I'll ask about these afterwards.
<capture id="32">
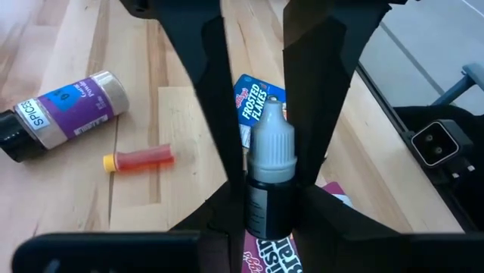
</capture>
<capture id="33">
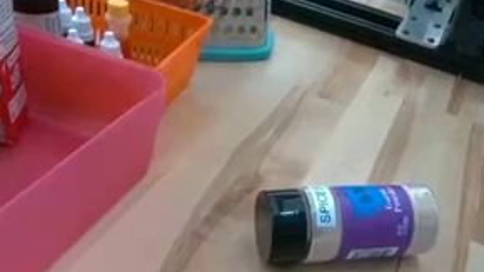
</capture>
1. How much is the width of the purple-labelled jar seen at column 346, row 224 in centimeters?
4.6
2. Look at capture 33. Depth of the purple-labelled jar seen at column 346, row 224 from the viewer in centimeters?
32.1
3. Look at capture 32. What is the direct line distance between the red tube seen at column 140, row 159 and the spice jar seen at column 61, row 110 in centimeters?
8.2
